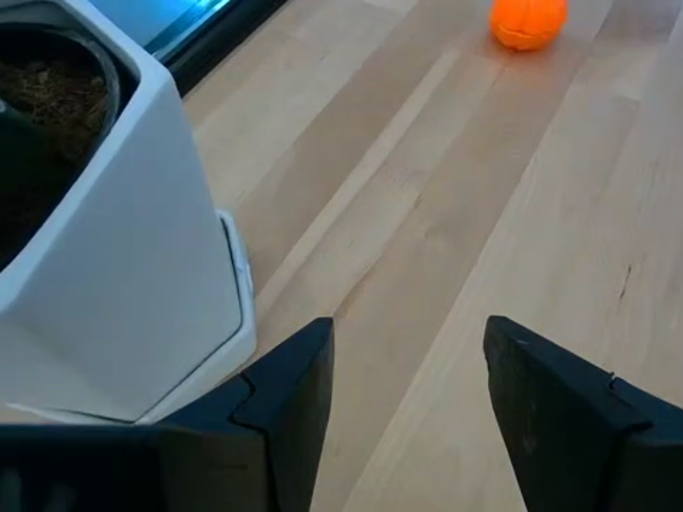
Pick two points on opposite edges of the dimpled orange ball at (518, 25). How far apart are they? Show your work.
Actual size ≈ 5.0 cm
Edge pixels: (490, 25), (562, 25)
Size in pixels = 562 − 490 = 72 px
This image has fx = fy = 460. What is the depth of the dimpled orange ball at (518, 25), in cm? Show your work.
Distance from the camera = focal length × actual size ÷ size in pixels = 460 × 5.0 ÷ 72 = 31.9 cm
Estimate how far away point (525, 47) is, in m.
0.331
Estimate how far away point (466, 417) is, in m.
0.211
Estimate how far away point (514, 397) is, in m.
0.089
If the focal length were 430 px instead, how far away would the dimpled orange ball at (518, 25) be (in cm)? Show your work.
Distance from the camera = focal length × actual size ÷ size in pixels = 430 × 5.0 ÷ 72 = 29.9 cm
